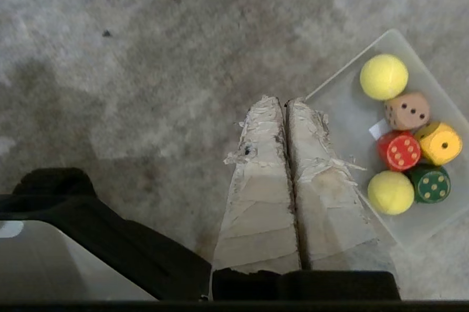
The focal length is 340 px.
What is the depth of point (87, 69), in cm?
54.9
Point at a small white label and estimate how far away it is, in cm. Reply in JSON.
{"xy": [379, 129], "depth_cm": 53.5}
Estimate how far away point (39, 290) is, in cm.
32.4
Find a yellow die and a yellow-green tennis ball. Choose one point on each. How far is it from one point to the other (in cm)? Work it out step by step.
Yellow die: at (438, 138), depth ≈ 47.6 cm
Yellow-green tennis ball: at (384, 73), depth ≈ 46.0 cm
Offset across the image ≈ 12.2 cm
Depth offset = 47.6 - 46.0 = 1.6 cm
Straight-line distance = √(offset across the image² + depth offset²) = √(12.2² + 1.6²) = 12.3 cm
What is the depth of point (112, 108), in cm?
55.4
